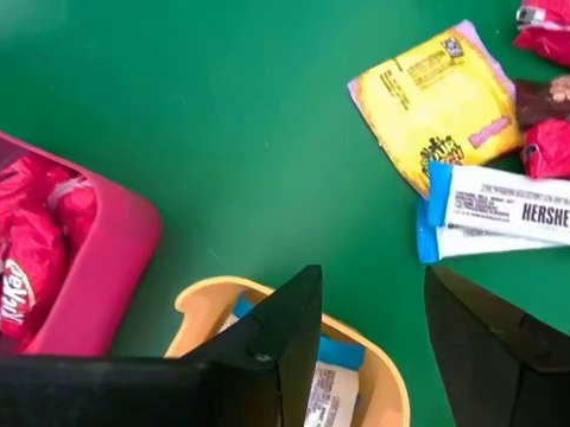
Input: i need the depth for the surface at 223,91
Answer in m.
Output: 0.228
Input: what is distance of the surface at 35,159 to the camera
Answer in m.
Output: 0.229
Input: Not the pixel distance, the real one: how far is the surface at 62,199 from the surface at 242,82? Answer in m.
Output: 0.115
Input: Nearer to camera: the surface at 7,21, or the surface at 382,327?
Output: surface at 382,327
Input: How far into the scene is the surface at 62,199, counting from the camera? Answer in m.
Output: 0.209
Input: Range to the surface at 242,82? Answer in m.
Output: 0.227
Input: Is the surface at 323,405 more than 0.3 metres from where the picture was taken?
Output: No.
